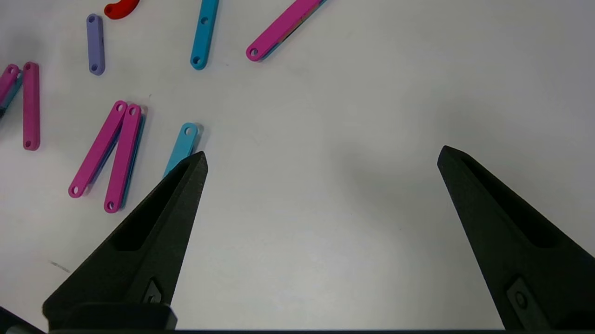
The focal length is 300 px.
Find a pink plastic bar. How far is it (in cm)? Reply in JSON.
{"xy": [106, 136], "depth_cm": 35.7}
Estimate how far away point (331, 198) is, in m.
0.294
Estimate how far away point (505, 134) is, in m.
0.268
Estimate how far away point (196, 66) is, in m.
0.348
